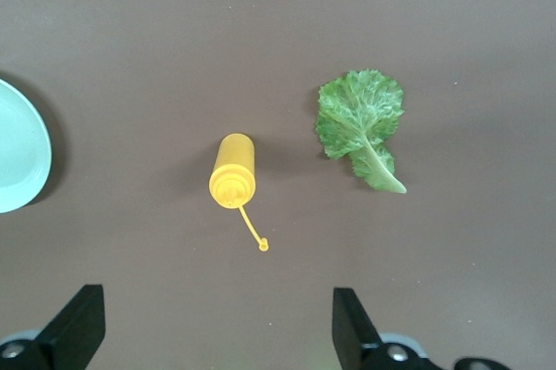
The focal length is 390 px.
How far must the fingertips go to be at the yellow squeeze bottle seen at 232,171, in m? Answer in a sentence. Right now, the yellow squeeze bottle seen at 232,171 is 0.231 m from the gripper tips.
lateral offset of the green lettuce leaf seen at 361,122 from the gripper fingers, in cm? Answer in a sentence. To line the gripper up with the green lettuce leaf seen at 361,122, it needs to move 15.8 cm to the right.
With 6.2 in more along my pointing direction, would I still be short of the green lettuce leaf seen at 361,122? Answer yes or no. Yes.
